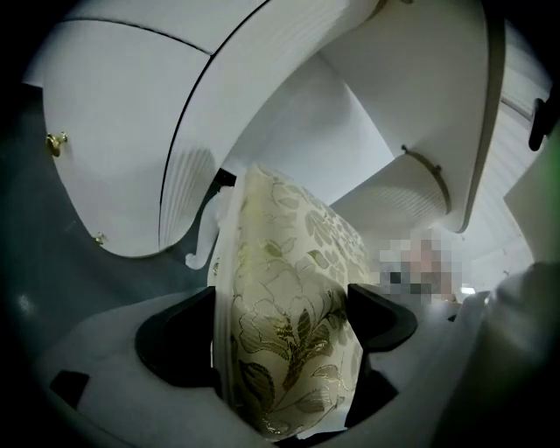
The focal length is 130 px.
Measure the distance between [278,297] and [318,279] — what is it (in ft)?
0.127

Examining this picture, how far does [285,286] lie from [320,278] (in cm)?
3.4

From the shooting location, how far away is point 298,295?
8.4 centimetres

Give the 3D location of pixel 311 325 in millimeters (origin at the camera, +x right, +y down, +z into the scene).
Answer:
(21, 74, 81)

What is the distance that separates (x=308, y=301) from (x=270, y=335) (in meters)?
0.034

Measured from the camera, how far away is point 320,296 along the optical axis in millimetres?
92

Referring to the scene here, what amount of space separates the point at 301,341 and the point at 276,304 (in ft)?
0.119

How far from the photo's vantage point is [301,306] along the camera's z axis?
0.081 metres

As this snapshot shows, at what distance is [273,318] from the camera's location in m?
0.068

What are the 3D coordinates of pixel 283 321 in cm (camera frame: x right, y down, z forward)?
(0.0, 6.0, 7.0)

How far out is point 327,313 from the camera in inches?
3.58

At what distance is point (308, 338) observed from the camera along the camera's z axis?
76 mm

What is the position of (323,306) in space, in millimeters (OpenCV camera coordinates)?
(32, 64, 90)

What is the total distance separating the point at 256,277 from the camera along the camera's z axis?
78mm

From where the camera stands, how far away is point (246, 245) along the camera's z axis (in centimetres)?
9.0

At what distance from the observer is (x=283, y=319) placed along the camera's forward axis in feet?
0.231

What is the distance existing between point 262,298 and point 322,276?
0.054 meters

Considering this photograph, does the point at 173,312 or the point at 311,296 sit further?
the point at 311,296

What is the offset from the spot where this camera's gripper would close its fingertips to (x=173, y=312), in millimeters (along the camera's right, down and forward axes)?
(-72, -1, -54)

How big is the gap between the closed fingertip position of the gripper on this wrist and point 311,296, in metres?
0.025

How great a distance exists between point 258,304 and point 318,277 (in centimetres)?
5.3
